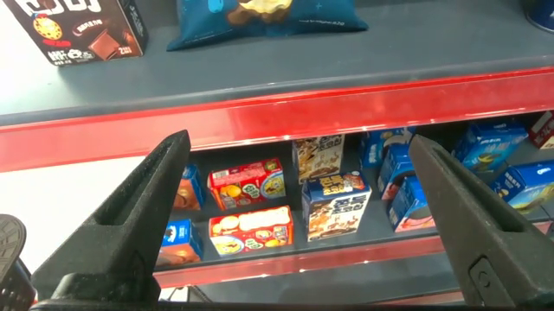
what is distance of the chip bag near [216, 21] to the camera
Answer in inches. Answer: ~10.2 inches
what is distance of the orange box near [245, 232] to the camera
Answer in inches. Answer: ~20.8 inches
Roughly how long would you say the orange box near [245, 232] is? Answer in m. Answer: ~0.154 metres
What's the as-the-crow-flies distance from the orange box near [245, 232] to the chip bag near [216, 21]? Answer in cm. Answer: ~37.7 centimetres
